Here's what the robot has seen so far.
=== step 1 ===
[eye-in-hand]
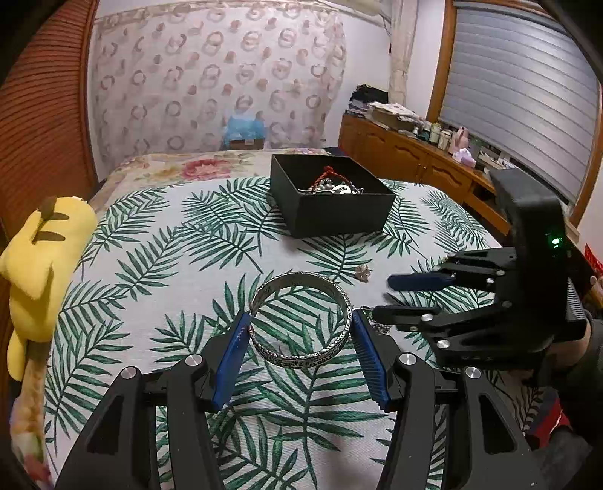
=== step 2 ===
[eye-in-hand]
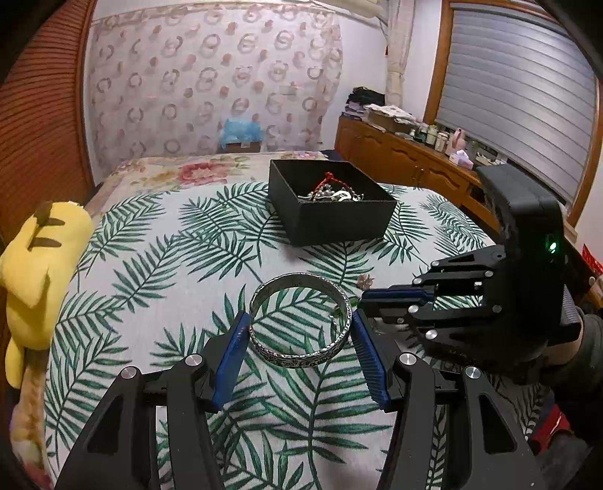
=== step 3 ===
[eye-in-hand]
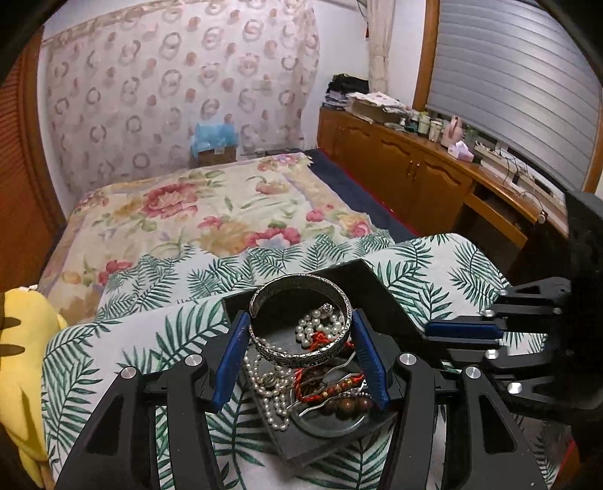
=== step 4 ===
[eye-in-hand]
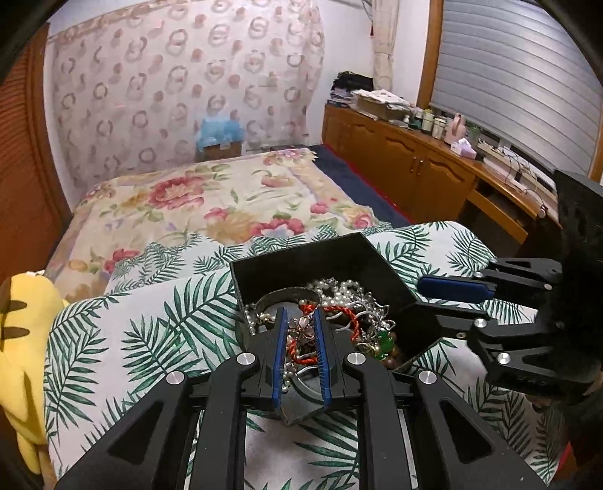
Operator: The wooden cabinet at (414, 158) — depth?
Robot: 125.4 centimeters
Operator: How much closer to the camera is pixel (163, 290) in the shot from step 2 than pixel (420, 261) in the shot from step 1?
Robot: 7.8 centimeters
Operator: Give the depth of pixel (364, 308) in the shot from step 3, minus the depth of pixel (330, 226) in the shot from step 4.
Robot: -48.8 centimeters
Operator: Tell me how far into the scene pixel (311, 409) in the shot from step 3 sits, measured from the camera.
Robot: 14.9 centimeters
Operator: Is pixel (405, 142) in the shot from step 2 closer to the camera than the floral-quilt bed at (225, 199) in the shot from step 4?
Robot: No
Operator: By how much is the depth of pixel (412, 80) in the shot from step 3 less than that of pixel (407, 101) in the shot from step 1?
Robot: 36.2 centimeters
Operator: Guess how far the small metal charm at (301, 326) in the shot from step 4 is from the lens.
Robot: 17.8 centimeters
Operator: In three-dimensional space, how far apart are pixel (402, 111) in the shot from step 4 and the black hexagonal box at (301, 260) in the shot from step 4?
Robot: 172.2 centimeters
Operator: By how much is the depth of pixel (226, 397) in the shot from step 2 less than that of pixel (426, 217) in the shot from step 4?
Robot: 123.6 centimeters
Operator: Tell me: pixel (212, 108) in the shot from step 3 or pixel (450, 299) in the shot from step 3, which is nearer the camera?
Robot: Pixel (450, 299) in the shot from step 3
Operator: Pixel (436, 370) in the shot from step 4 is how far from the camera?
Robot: 17.8 centimeters
